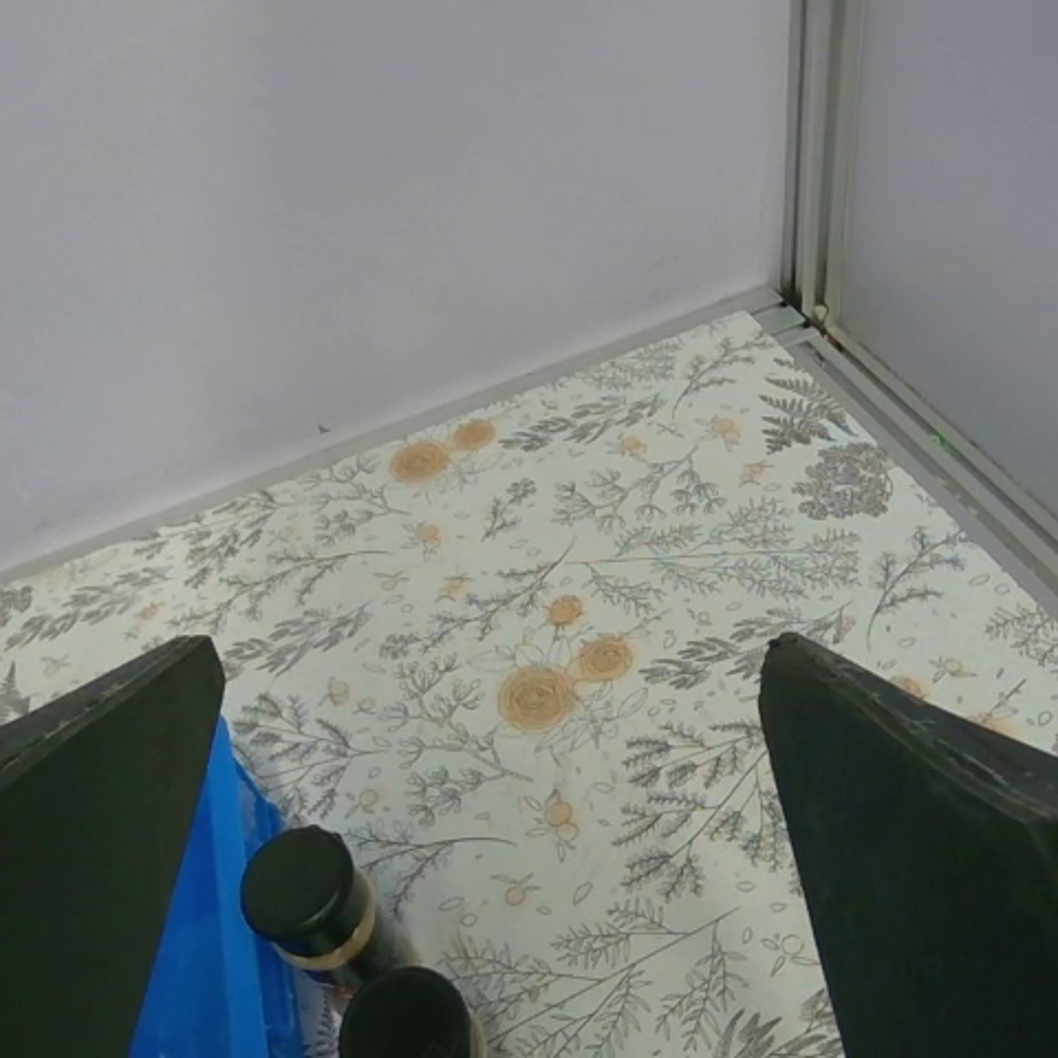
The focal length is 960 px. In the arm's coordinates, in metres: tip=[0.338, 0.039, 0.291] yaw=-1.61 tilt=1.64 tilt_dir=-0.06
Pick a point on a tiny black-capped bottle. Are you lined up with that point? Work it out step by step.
Tiny black-capped bottle: at (307, 898)
Spot straight below the gripper: below the picture
Offset right in the picture ≈ -0.102 m
Offset up in the picture ≈ 0.046 m
Picture right, in the arm's axes = (cos(yaw), sin(yaw)) = (cos(-1.61), sin(-1.61)) = (-0.039, -0.999)
Picture up, in the arm's axes = (-sin(yaw), cos(yaw)) = (0.999, -0.039)
Move = offset right × picture right + offset up × picture up = -0.102 × (-0.039, -0.999) + 0.046 × (0.999, -0.039) = (0.050, 0.100) m
Goal = tip + move = (0.338, 0.039) + (0.050, 0.100) = (0.388, 0.139) m
Length of the move = √(0.050² + 0.100²) = 0.112 m
Lined up (within 0.02 m)? 0.112 ≥ 0.02, so no
